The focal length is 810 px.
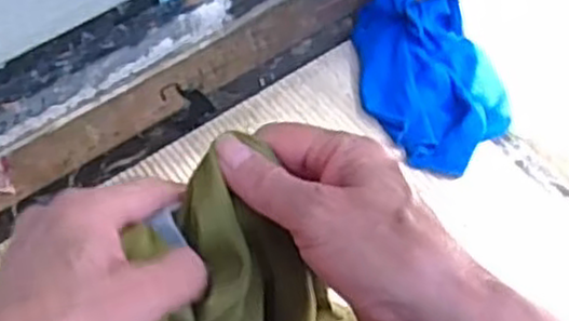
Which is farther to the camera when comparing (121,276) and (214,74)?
(214,74)

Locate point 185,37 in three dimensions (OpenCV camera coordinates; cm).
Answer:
(-11.6, -14.3, 93.3)

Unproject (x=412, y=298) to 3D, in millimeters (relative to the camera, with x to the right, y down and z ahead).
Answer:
(43, 47, 285)

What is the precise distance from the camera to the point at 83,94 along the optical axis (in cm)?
87.9

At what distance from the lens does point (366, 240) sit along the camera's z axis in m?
0.292

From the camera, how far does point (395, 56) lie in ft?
3.004

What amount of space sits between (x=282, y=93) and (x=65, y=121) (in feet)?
0.804

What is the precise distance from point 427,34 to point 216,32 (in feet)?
0.785

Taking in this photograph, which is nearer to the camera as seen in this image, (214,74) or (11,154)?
(11,154)

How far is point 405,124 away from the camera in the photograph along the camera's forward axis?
0.882m

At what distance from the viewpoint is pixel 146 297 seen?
287 mm

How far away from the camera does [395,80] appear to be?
35.74 inches

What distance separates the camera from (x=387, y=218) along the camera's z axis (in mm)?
296

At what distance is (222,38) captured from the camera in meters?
0.974

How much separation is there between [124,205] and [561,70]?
0.748 meters

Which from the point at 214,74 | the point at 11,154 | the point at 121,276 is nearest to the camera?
the point at 121,276

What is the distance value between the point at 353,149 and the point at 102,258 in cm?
10.8

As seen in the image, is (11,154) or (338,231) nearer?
(338,231)

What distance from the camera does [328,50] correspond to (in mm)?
962

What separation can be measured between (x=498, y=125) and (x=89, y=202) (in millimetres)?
649

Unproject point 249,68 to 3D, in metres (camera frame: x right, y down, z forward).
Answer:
(-0.042, -0.107, 0.946)

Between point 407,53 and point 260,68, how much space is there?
164mm

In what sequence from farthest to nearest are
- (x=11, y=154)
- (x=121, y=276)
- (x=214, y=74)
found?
(x=214, y=74)
(x=11, y=154)
(x=121, y=276)
